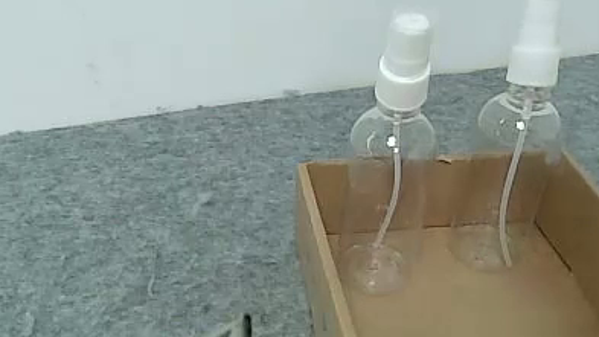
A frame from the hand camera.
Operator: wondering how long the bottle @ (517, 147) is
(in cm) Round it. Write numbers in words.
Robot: Sixteen centimetres.
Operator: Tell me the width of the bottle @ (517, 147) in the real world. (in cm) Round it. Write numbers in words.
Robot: Five centimetres.
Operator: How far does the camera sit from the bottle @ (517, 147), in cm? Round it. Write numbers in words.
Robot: Thirty-eight centimetres.
